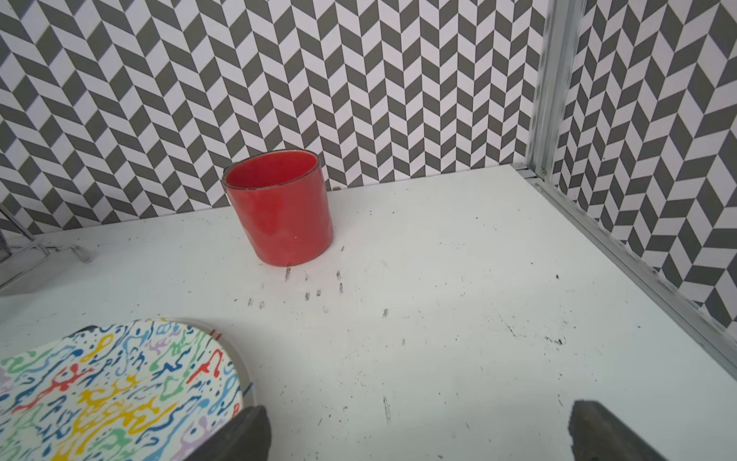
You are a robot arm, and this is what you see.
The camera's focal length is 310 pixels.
Input: Identify the one closer to the camera: the spot at (660, 199) or the spot at (664, 338).
Output: The spot at (664, 338).
Input: Determine whether the spot at (522, 216) is positioned at a distance of less than 60 cm from the camera. (Y/N)
Output: Y.
Input: Looking at this photo, what's the depth of the spot at (264, 456)?
Output: Roughly 8.9 cm.
Input: I need the actual distance from the spot at (664, 338) to the spot at (522, 216), not the on-screen one.
Output: Roughly 17.0 cm.
